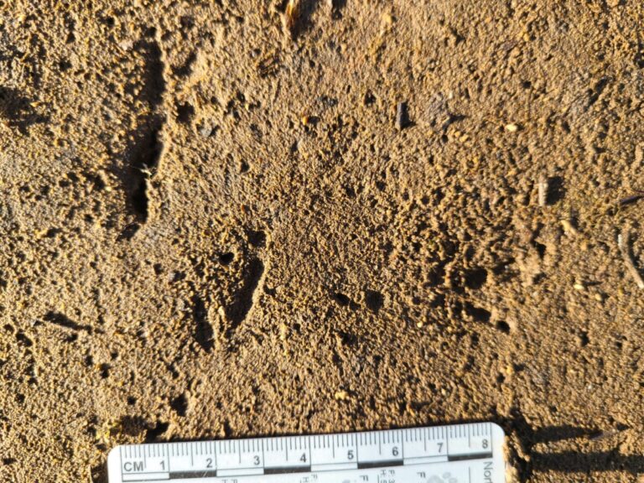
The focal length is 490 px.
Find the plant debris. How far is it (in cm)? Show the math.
Pixel: (629, 257)
Opposite edges: (620, 233), (640, 288)
Size in pixels = sqrt((640 - 620)^2 + (288 - 233)^2) = 59 px
Physical size ≈ 1.2 cm
Depth = focal length * physical size / size in pixels = 490 * 1.2 / 59 = 10.0 cm
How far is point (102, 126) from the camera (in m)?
0.109
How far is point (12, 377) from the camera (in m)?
0.112
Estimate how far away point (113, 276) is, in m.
0.111
